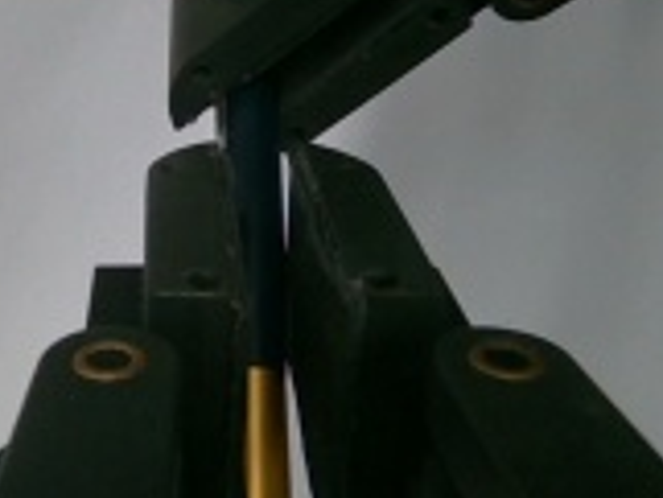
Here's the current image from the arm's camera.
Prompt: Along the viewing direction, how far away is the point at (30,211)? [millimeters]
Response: 205 millimeters

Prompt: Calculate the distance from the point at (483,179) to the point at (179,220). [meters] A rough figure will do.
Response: 0.15 meters

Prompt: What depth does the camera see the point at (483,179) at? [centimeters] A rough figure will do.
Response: 23 centimeters

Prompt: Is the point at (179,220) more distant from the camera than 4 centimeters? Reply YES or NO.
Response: YES

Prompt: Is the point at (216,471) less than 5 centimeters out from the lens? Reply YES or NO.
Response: NO

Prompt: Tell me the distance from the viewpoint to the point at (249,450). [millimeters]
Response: 89 millimeters

